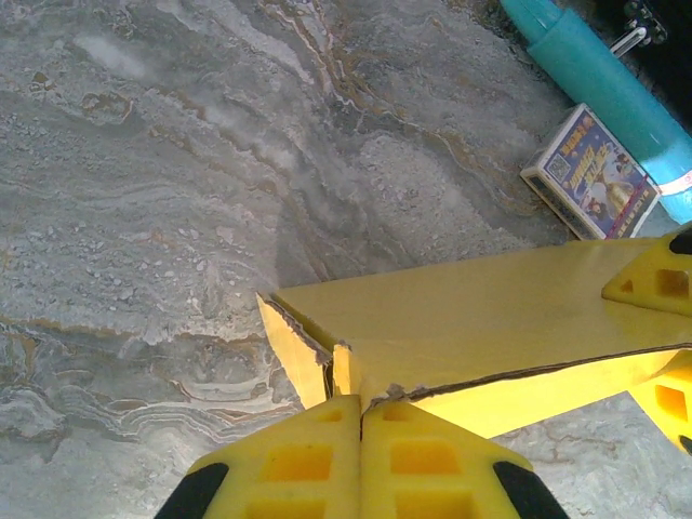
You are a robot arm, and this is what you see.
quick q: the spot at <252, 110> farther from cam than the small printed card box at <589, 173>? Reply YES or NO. NO.
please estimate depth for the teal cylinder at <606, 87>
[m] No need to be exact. About 0.26 m.
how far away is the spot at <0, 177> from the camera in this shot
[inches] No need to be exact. About 8 in.
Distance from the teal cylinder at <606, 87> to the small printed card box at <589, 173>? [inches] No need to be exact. About 2 in.
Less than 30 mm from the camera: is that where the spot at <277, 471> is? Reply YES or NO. NO.
